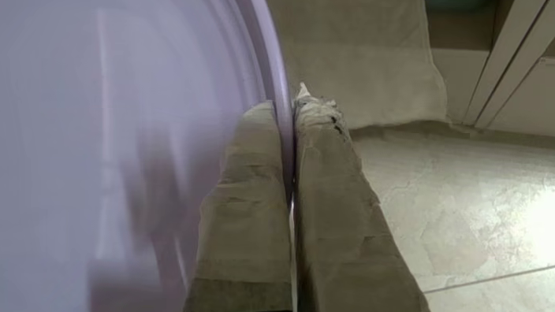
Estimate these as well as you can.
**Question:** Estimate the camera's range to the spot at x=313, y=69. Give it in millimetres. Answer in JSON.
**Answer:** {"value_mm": 437}

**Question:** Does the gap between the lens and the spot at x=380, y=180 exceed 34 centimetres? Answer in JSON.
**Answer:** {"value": true}

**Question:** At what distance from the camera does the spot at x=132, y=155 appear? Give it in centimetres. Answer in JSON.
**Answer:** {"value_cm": 16.5}

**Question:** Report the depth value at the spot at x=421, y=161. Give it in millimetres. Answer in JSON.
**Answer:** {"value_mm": 746}

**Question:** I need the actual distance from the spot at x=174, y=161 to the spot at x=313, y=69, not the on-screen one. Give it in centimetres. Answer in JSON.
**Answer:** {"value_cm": 29.5}

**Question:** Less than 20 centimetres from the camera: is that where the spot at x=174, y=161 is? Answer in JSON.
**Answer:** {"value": true}

